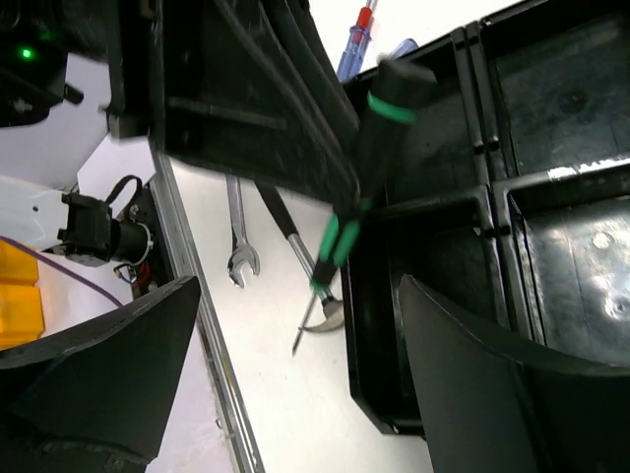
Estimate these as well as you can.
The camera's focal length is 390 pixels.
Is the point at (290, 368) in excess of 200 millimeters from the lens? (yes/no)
yes
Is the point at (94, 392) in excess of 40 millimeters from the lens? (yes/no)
yes
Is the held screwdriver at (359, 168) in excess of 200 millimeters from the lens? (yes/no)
no
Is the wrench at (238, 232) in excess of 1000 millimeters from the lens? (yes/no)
no
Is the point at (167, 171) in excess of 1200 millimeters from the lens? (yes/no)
no
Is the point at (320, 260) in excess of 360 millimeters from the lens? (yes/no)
no
